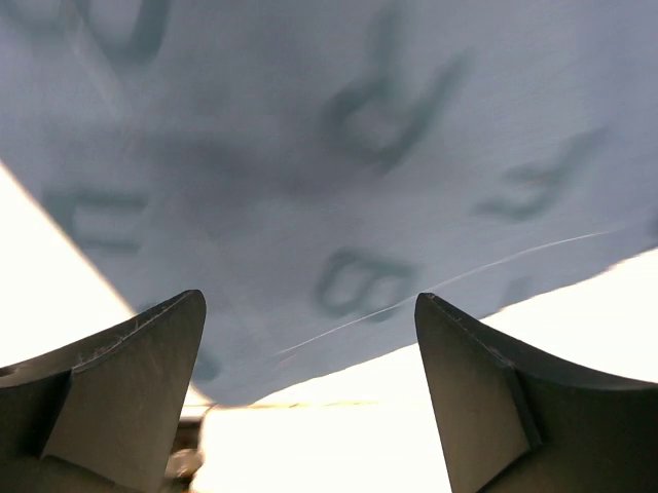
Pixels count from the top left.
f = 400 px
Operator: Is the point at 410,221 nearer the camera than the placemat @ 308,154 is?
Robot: No
